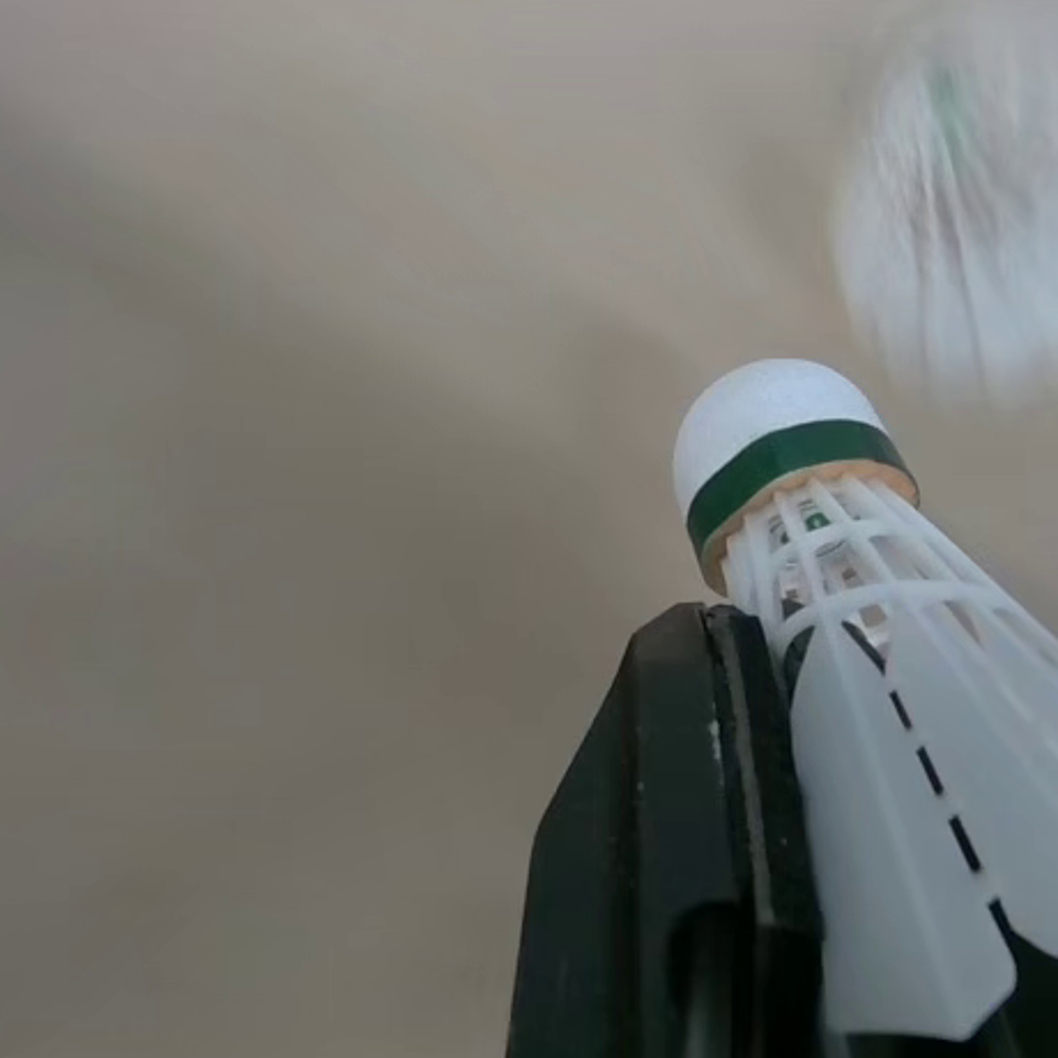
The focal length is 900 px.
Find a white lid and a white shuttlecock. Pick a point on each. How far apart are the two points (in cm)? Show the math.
White lid: pixel (773, 394), depth ~ 10.1 cm
White shuttlecock: pixel (819, 491), depth ~ 9.3 cm
Difference across the image ~ 1.2 cm
Depth difference = 10.1 - 9.3 = 0.8 cm
Distance = sqrt(difference across the image**2 + depth difference**2) = sqrt(1.2**2 + 0.8**2) = 1.4 cm
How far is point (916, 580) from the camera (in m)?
0.081
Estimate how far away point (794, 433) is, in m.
0.097
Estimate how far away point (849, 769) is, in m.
0.065
